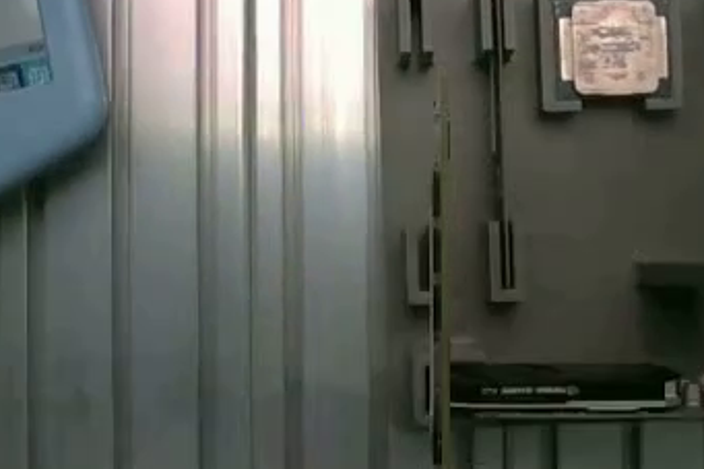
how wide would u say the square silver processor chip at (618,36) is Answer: I'd put it at 1.7 inches.
